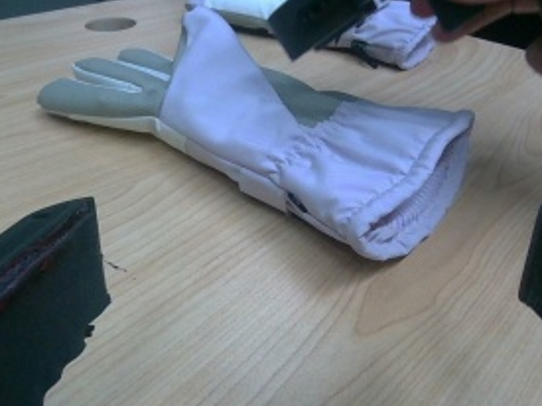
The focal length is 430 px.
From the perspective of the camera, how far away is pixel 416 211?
0.179 metres

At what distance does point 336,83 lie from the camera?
1.062ft

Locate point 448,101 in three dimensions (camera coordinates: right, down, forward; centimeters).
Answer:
(12.7, -7.3, 30.4)

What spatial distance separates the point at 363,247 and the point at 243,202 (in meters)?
0.068

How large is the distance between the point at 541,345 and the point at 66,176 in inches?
8.70

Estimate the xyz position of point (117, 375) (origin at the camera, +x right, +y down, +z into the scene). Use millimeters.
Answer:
(-48, 54, 135)

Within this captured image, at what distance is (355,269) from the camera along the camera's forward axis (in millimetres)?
175

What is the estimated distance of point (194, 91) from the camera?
22.1cm

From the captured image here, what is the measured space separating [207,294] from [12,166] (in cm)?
14.0

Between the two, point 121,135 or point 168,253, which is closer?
point 168,253

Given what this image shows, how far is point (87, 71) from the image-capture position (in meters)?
0.274

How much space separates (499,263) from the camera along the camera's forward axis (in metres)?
0.179

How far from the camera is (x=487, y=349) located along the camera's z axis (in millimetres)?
146

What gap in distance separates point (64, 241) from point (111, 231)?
0.391 ft

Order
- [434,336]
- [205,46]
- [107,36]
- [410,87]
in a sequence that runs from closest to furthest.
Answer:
1. [434,336]
2. [205,46]
3. [410,87]
4. [107,36]

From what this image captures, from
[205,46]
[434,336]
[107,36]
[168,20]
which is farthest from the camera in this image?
[168,20]

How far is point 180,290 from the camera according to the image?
0.163 m

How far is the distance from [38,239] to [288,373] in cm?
9.4

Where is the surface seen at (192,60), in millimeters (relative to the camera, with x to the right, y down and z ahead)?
(-43, -78, 233)

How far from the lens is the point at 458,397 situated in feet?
0.433

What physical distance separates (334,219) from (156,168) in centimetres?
11.0

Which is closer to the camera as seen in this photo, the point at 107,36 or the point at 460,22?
the point at 460,22

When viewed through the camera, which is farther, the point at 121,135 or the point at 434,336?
the point at 121,135
